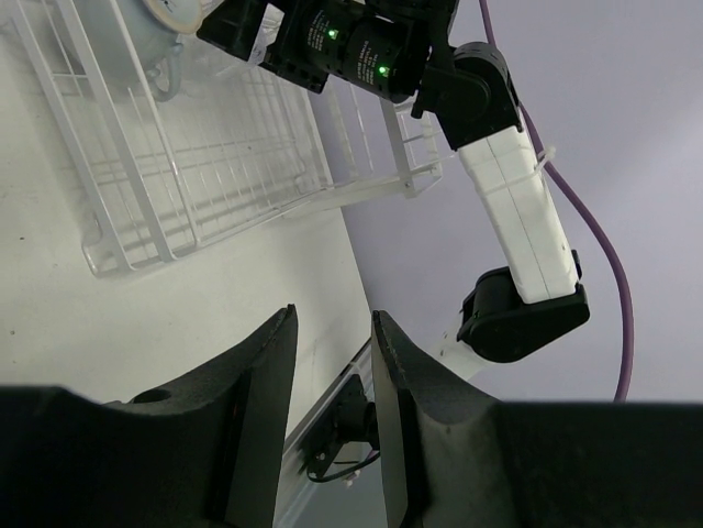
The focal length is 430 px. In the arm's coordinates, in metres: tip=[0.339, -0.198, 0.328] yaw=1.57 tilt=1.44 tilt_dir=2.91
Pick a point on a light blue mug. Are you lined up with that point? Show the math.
Light blue mug: at (155, 22)
Going straight down, the gripper lands: left of the image
Gap right in the image ≈ 0.001 m
Gap up in the image ≈ 0.277 m
Image right, in the arm's axes = (cos(yaw), sin(yaw)) = (cos(1.57), sin(1.57)) = (0.001, 1.000)
Image up, in the arm's axes = (-sin(yaw), cos(yaw)) = (-1.000, 0.001)
Move = gap right · image right + gap up · image up = 0.001 · (0.001, 1.000) + 0.277 · (-1.000, 0.001) = (-0.277, 0.001) m
Target = tip + move = (0.339, -0.198) + (-0.277, 0.001) = (0.062, -0.197) m
Distance to move = √((-0.277)² + 0.001²) = 0.277 m
Lined up (within 0.02 m)? 0.277 ≥ 0.02, so no
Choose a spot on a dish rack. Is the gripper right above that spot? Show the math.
Dish rack: at (165, 193)
Going straight down, the gripper lands: left of the image
Gap right in the image ≈ 0.128 m
Gap up in the image ≈ 0.229 m
Image right, in the arm's axes = (cos(yaw), sin(yaw)) = (cos(1.57), sin(1.57)) = (0.001, 1.000)
Image up, in the arm's axes = (-sin(yaw), cos(yaw)) = (-1.000, 0.001)
Move = gap right · image right + gap up · image up = 0.128 · (0.001, 1.000) + 0.229 · (-1.000, 0.001) = (-0.229, 0.128) m
Target = tip + move = (0.339, -0.198) + (-0.229, 0.128) = (0.110, -0.070) m
Distance to move = √((-0.229)² + 0.128²) = 0.262 m
Lined up (within 0.02 m)? 0.262 ≥ 0.02, so no
